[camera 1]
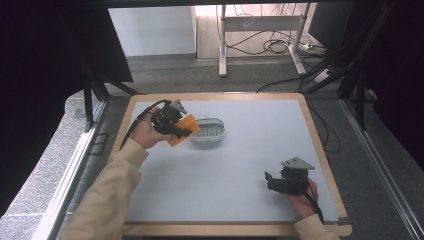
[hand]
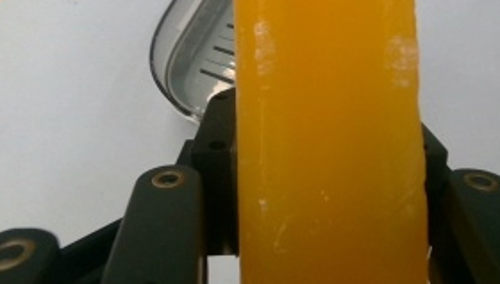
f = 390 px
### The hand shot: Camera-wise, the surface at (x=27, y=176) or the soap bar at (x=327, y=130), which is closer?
soap bar at (x=327, y=130)

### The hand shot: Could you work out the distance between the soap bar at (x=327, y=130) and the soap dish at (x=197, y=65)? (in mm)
167

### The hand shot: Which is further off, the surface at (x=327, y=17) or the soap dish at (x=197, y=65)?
soap dish at (x=197, y=65)

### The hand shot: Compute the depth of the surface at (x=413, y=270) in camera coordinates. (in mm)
71

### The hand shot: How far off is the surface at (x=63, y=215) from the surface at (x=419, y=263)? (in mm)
238

